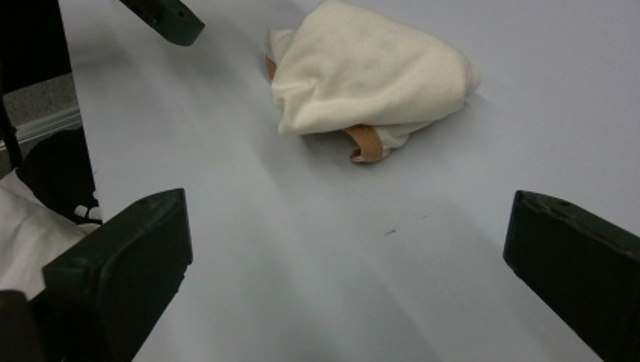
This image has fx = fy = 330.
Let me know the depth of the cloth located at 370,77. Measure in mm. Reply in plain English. The camera sees the cloth located at 370,77 at a depth of 162 mm.
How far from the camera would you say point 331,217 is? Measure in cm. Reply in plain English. The depth of point 331,217 is 15.9 cm.
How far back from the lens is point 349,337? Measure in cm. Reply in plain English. The estimated depth of point 349,337 from the camera is 12.7 cm.
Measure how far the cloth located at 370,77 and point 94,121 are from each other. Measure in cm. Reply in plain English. The cloth located at 370,77 and point 94,121 sit about 18.0 cm from each other.
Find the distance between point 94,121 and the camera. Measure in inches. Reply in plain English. The depth of point 94,121 is 8.4 in.
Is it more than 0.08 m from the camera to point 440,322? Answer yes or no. Yes
